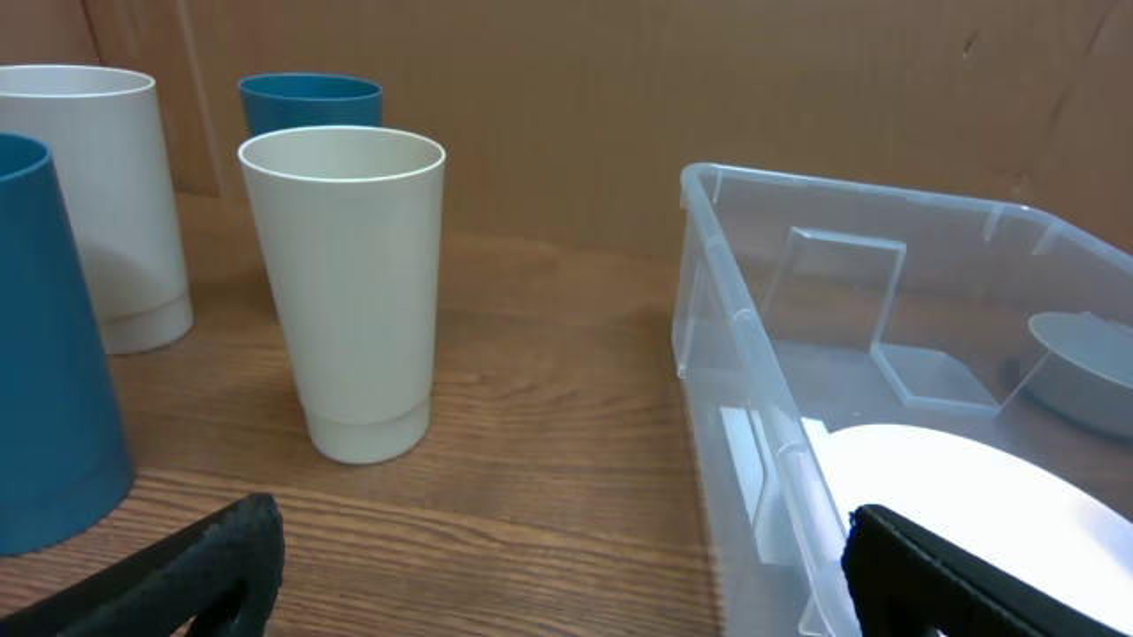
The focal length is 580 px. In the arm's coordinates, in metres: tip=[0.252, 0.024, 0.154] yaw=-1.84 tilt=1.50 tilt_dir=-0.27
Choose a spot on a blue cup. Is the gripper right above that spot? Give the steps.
Blue cup: at (277, 107)
Spot straight below the gripper: below the picture
Gap right in the picture: about -0.178 m
Gap up in the picture: about 0.297 m
Picture right, in the arm's axes = (cos(yaw), sin(yaw)) = (cos(-1.84), sin(-1.84)) = (-0.266, -0.964)
Picture up, in the arm's axes = (-sin(yaw), cos(yaw)) = (0.964, -0.266)
Move = gap right * picture right + gap up * picture up = -0.178 * (-0.266, -0.964) + 0.297 * (0.964, -0.266) = (0.334, 0.093) m
Goal = tip + move = (0.252, 0.024) + (0.334, 0.093) = (0.586, 0.117) m
Length of the move = sqrt(0.334^2 + 0.093^2) = 0.347 m
Lined up (within 0.02 m)? 0.347 >= 0.02, so no
